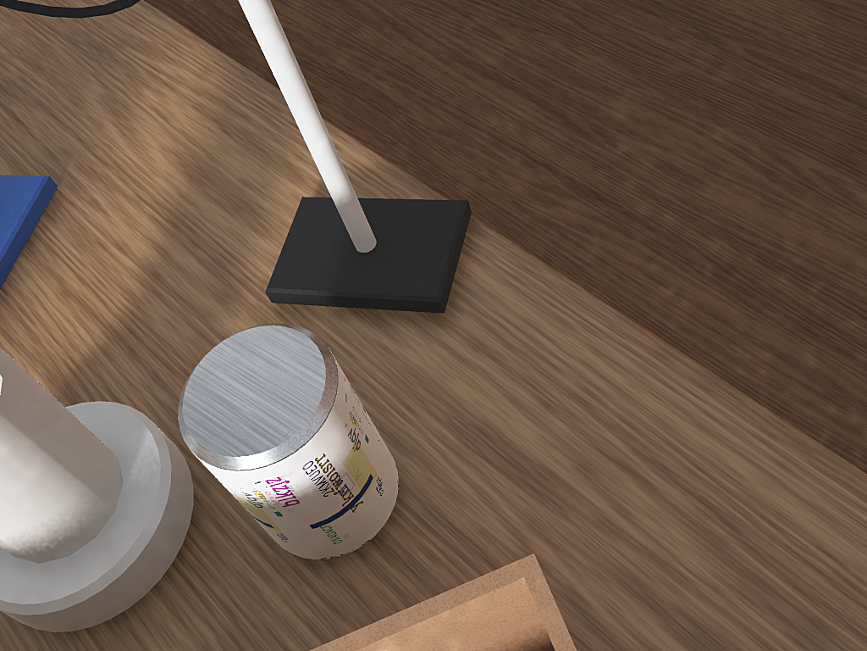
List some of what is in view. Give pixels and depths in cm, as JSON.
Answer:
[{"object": "can", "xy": [289, 440], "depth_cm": 40.6}]

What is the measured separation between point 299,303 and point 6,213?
24.6cm

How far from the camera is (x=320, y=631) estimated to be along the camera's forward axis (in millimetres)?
471

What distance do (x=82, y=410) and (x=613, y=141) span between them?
122.7 cm

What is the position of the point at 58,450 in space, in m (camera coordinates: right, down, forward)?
(-0.174, 0.058, 0.454)

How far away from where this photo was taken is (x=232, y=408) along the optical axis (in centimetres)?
42.1

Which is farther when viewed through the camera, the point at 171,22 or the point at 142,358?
the point at 171,22

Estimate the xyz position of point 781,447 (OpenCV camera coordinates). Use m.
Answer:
(0.167, 0.058, 0.470)

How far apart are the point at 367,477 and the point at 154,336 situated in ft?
0.70

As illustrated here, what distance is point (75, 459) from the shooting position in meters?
0.47

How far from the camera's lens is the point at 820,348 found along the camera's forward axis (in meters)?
1.31

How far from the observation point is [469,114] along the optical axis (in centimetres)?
172.6

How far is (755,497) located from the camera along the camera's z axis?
1.505ft

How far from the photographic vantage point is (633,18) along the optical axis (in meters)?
1.77

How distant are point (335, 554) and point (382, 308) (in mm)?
152

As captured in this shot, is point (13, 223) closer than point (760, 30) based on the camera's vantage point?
Yes

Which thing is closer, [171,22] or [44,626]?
[44,626]

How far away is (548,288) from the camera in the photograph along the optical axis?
555mm
